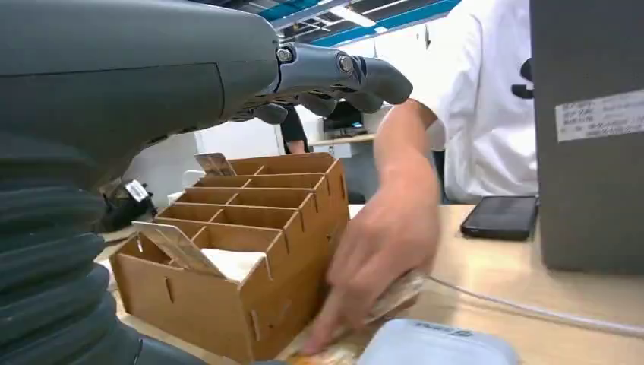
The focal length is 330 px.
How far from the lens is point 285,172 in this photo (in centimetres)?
40.0

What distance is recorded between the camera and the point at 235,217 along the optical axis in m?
0.368

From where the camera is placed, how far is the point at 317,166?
37.6 centimetres

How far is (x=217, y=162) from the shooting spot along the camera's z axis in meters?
0.428

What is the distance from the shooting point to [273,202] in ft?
1.187

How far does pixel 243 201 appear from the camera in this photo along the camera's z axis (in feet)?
1.262

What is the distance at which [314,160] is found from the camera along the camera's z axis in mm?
377
